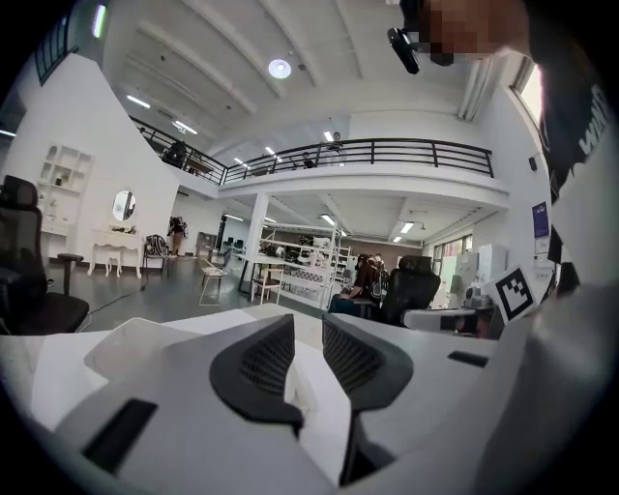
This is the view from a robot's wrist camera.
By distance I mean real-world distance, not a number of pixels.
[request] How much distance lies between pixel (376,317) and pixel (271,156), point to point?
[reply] 462 centimeters.
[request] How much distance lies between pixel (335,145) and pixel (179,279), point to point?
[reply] 458 centimeters.
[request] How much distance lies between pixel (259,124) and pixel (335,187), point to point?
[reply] 420 centimeters.
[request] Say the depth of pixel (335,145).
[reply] 308 centimeters.
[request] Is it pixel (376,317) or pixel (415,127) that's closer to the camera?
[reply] Pixel (376,317).
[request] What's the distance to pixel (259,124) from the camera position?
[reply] 422 centimeters.
